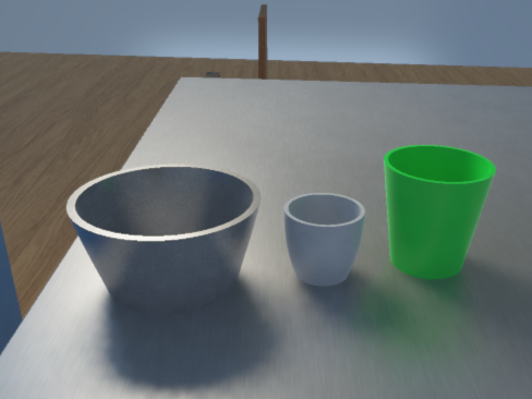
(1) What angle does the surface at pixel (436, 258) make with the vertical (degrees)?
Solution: 9°
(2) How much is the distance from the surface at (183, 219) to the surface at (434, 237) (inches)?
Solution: 7.1 inches
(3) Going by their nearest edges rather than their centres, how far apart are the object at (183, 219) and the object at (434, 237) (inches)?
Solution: 3.4 inches
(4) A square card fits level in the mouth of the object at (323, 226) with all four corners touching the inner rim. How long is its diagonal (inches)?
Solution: 1.9 inches
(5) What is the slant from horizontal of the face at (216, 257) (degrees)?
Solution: 75°
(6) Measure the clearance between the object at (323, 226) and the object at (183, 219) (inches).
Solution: 0.7 inches
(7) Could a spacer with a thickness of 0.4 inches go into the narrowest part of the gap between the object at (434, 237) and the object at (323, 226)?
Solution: yes
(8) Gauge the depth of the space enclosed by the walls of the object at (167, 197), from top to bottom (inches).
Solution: 2.3 inches
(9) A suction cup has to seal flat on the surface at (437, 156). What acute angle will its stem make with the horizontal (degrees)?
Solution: 9°
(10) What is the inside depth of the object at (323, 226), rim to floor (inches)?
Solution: 1.9 inches
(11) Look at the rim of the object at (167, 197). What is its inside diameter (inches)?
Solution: 4.3 inches
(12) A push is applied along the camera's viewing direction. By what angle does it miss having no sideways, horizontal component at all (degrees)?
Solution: 66°
